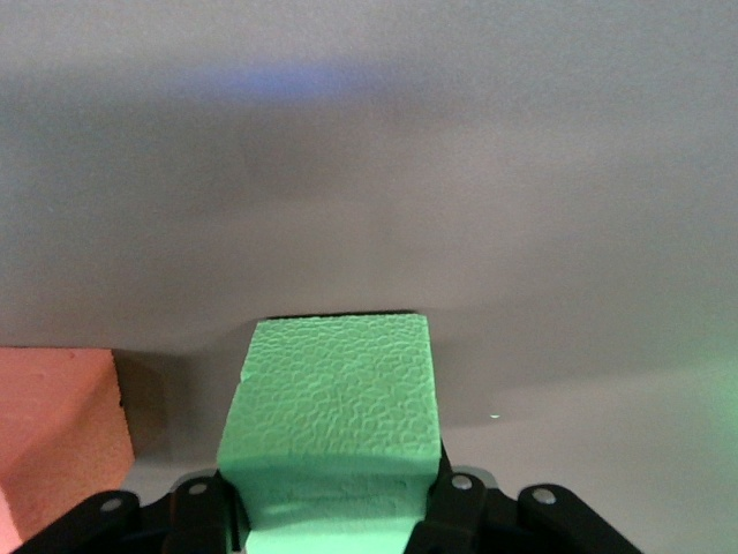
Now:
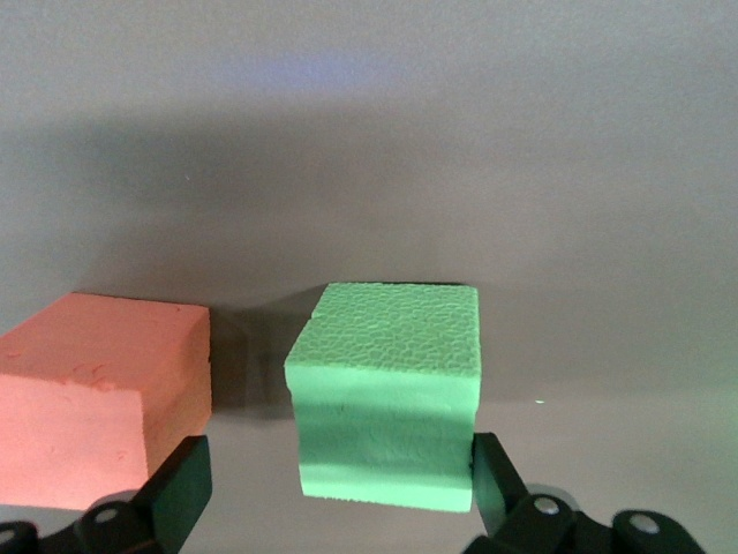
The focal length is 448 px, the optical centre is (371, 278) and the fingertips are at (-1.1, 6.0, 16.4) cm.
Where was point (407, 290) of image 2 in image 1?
[349, 325]
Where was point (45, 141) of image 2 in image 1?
out of view
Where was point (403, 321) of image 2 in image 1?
[348, 372]
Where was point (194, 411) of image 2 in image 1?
[104, 467]
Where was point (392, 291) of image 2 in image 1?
[332, 328]
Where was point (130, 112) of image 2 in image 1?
out of view
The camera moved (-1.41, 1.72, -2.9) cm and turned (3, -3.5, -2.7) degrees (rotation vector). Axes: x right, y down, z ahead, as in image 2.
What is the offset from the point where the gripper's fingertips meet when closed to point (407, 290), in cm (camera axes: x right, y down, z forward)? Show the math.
In image 1: (349, 325)
Lens distortion: small
Without the rotation = (349, 325) rotated by (-3, 3.5, 2.7) degrees = (374, 348)
Disparity in y = 348 - 290 = 58 px
Pixels from centre = 348 - 278 = 70 px
Depth = (focal length * move down - pixels from centre * move ahead) / disparity = (448 * 1.72 - 70 * (-2.9)) / 58 = (770.56 - (-203)) / 58 = 973.56 / 58 = 16.8 cm
Right of the camera = (x - centre x) * depth / focal length = (407 - 371) * 16.8 / 448 = 1.4 cm
Down from the camera = (y - centre y) * depth / focal length = (290 - 278) * 16.8 / 448 = 0.5 cm
Offset = (right, down, depth) - fingertips = (1.4, 0.5, 16.8) - (-1.1, 6.0, 16.4) = (2.5, -5.5, 0.4) cm
Would closing now pinch that exact spot? no
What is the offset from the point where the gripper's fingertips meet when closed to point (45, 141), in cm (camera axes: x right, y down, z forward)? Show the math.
In image 1: out of view, so can't triangulate
Depth ≈ 16.0 cm
Right of the camera ≈ -11.8 cm
Down from the camera ≈ -5.0 cm
Offset = (right, down, depth) - fingertips = (-11.8, -5.0, 16.0) - (-1.1, 6.0, 16.4) = (-10.7, -11.0, -0.4) cm
Would closing now pinch that exact spot? no
